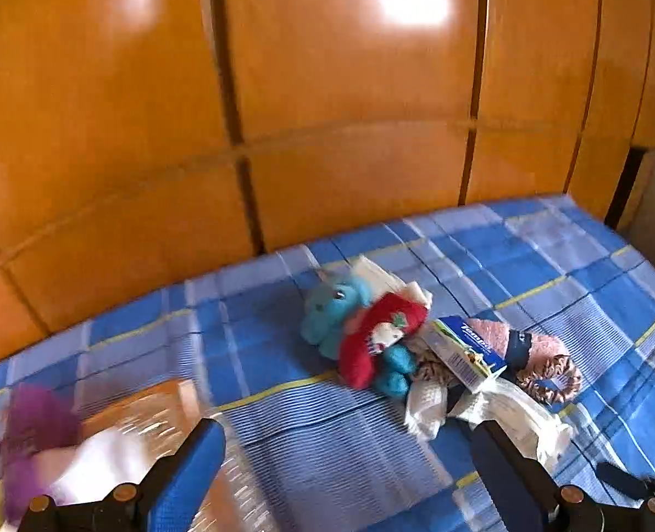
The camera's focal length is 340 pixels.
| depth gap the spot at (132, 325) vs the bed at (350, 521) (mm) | 189 |
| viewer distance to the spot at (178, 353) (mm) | 350 |
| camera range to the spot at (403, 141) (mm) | 494 |
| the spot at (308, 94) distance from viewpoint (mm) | 402 |
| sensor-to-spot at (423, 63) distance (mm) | 423 |
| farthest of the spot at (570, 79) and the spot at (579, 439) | spot at (570, 79) |
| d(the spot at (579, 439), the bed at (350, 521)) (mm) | 241 |
